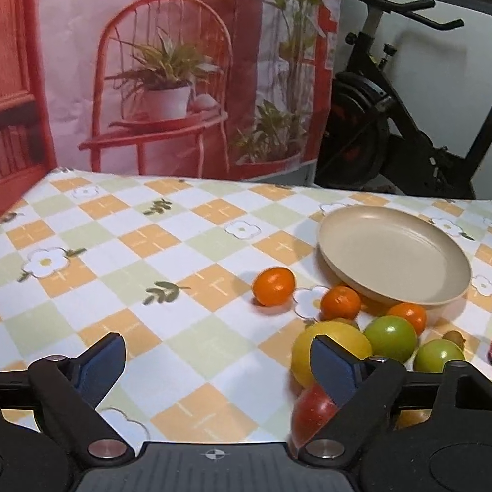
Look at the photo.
Operator: Turn the photo upside down with a half-turn. Is the round green fruit at pixel (392, 339) then to the left or right of the small glossy orange at pixel (274, 285)?
Robot: left
Operator: If this photo were printed on clear film and viewed from the back, would the round green fruit at pixel (392, 339) be on the right or left of the worktop at pixel (135, 275)?
Robot: left
Operator: Which image direction, left or right, takes a centred tool away from the worktop at pixel (135, 275)?
Robot: right
